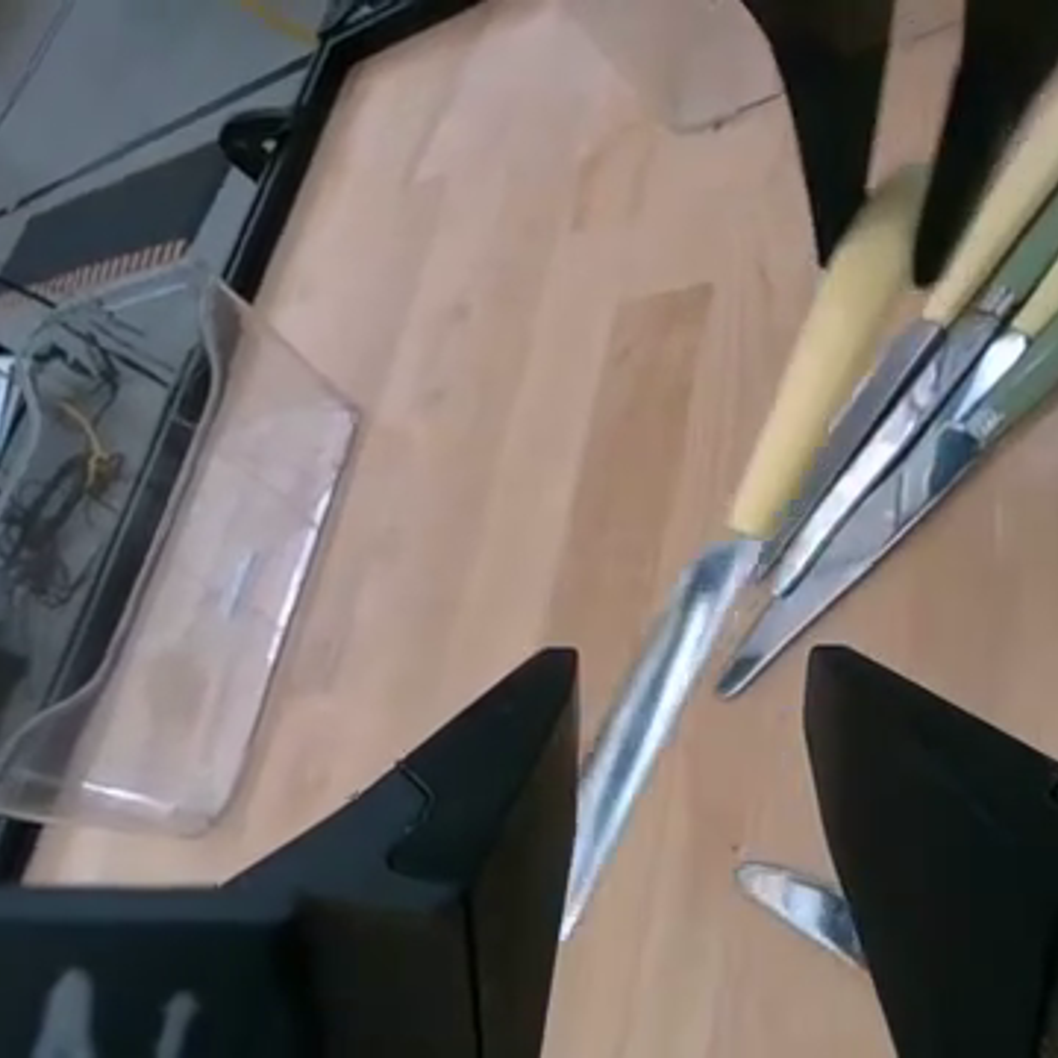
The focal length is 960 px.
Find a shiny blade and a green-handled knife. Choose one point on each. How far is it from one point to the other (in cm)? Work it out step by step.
Shiny blade: pixel (936, 383), depth ~ 31.9 cm
Green-handled knife: pixel (1027, 365), depth ~ 30.2 cm
Gap across the image ~ 2.4 cm
Depth gap = 31.9 - 30.2 = 1.7 cm
Distance = sqrt(gap across the image**2 + depth gap**2) = sqrt(2.4**2 + 1.7**2) = 2.9 cm
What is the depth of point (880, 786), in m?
0.085
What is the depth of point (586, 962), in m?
0.300
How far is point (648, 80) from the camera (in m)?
0.436
